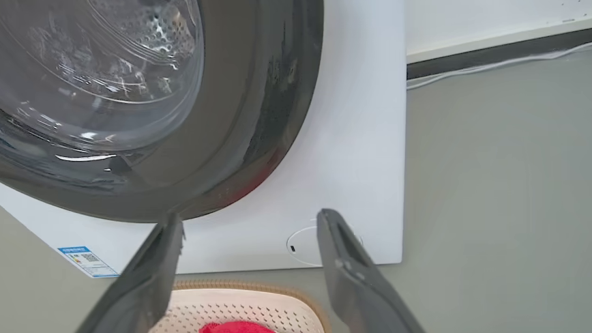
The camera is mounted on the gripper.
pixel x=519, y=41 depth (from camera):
35 in
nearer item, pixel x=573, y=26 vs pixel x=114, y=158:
Pixel x=114, y=158
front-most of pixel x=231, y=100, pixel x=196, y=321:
Pixel x=231, y=100
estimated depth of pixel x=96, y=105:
14 in
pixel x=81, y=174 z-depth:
14 in
